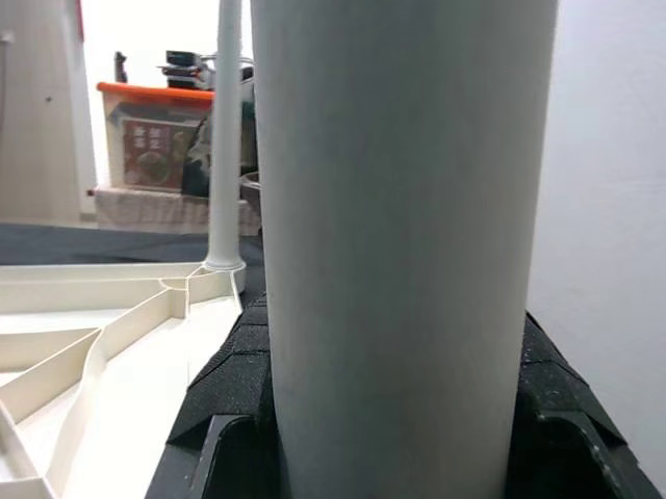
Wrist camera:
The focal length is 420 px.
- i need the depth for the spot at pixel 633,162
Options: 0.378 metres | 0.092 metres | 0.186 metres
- 0.378 metres
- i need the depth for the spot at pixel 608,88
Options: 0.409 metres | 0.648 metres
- 0.409 metres
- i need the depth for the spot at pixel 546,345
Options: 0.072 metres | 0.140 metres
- 0.072 metres
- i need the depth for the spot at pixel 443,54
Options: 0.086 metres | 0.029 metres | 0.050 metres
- 0.050 metres
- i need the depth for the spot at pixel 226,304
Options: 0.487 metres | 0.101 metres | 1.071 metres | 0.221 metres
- 0.487 metres
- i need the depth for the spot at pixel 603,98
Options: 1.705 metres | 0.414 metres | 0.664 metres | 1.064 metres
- 0.414 metres
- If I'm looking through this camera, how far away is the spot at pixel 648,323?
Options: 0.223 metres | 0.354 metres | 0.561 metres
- 0.354 metres
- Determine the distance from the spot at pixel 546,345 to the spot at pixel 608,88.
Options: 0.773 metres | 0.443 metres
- 0.443 metres
